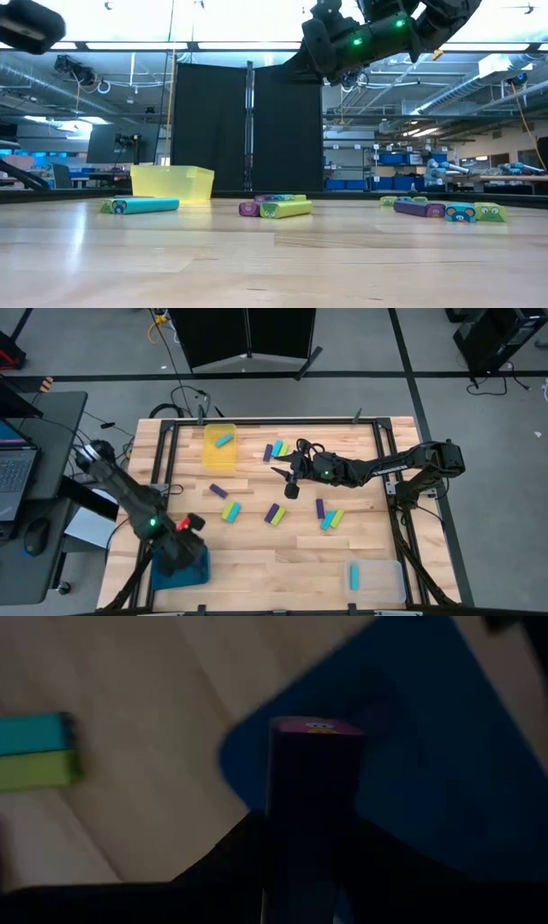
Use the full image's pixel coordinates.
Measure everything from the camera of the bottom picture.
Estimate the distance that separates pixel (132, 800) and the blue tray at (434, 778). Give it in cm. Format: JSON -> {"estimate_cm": 21.6}
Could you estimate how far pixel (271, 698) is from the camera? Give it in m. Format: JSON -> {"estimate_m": 0.196}
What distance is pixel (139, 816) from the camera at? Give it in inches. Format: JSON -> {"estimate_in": 8.3}
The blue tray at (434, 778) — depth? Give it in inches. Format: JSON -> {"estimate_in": 8.1}
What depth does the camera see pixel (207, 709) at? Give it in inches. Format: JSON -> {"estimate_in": 7.8}
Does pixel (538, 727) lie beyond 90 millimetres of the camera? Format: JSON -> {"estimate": true}
